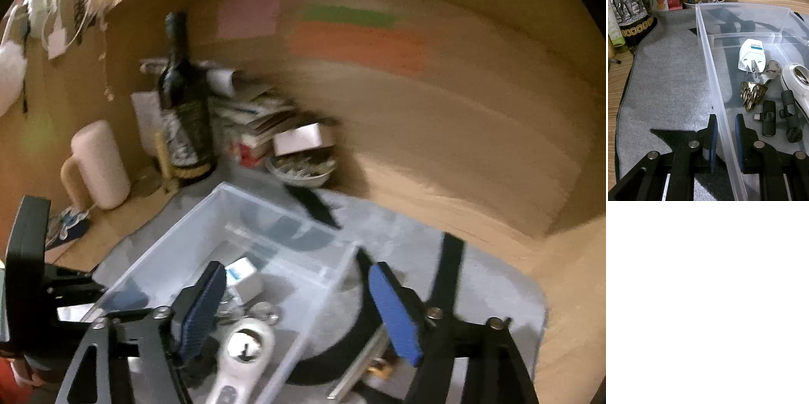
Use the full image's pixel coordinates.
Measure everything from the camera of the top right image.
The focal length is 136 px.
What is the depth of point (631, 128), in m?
0.131
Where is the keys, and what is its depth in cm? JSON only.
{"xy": [771, 69], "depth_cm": 18.9}
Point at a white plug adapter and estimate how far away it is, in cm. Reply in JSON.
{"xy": [751, 54], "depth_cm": 16.6}
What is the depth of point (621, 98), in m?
0.163
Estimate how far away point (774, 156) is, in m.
0.064
